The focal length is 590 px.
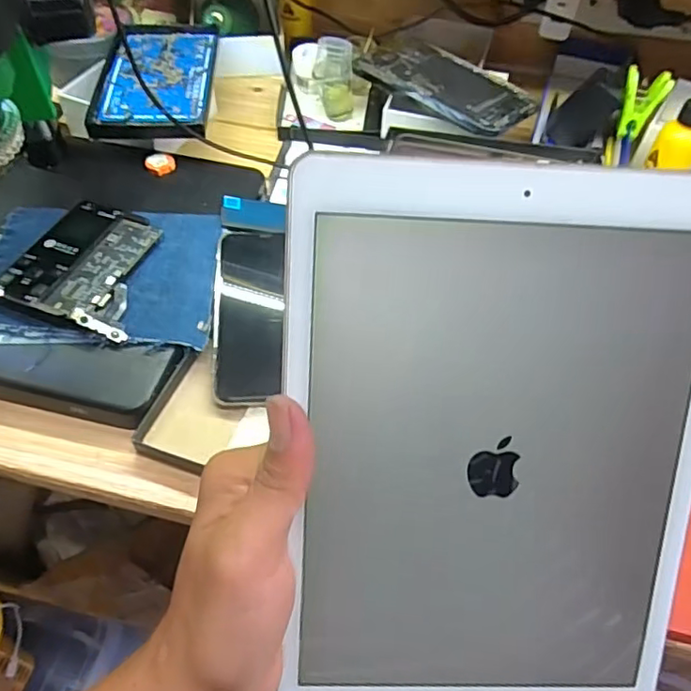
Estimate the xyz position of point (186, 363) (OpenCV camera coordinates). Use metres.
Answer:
(-0.107, 0.012, 0.394)

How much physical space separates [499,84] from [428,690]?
1.555 feet

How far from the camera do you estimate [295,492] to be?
0.693ft

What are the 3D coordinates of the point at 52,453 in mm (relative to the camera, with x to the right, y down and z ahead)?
(-184, 68, 367)

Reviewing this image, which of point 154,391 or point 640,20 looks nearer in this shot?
point 154,391

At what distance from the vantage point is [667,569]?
24.7cm

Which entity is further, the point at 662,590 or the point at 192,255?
the point at 192,255

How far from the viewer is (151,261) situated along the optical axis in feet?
1.40

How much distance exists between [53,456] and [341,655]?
0.21 metres

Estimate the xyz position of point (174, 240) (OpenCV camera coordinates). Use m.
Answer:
(-0.129, -0.079, 0.442)

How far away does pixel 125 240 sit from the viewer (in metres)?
0.43

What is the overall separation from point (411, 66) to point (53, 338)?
379mm

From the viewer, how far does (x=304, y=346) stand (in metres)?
0.22

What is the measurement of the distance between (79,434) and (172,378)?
0.07 m

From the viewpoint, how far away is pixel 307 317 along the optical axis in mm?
216

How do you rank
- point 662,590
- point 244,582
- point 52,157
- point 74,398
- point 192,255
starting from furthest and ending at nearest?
point 52,157
point 192,255
point 74,398
point 662,590
point 244,582

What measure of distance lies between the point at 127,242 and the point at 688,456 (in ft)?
1.23

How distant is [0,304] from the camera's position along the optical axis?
0.40 m

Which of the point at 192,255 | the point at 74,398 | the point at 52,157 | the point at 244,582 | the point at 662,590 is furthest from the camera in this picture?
the point at 52,157

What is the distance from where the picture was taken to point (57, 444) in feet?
1.21

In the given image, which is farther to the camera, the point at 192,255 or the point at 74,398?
the point at 192,255

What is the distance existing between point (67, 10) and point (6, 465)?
29.2cm

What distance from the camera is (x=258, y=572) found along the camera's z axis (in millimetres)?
202
